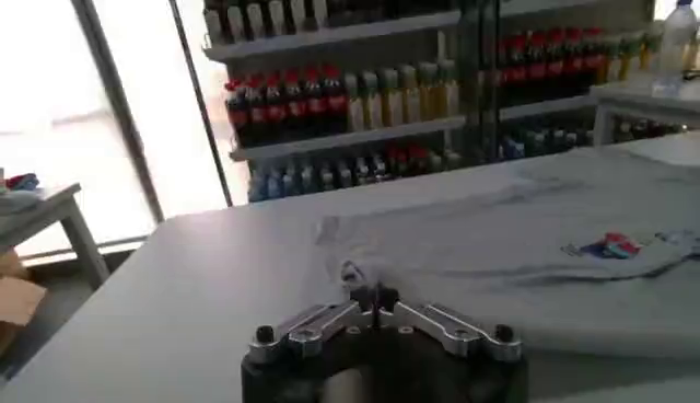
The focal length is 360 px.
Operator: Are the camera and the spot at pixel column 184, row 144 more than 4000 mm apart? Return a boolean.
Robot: False
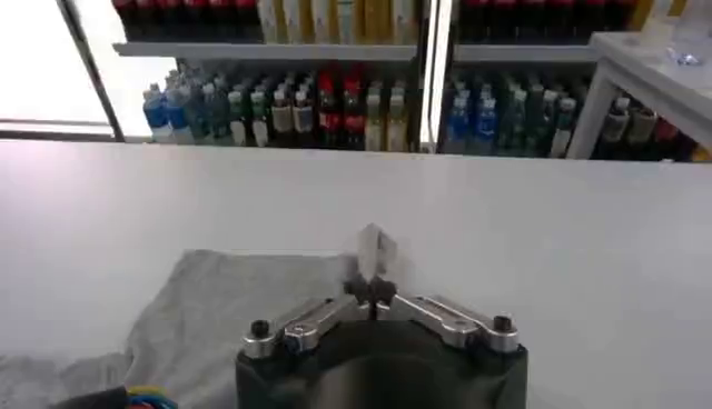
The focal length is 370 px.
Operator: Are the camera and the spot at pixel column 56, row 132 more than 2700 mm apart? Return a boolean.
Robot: False
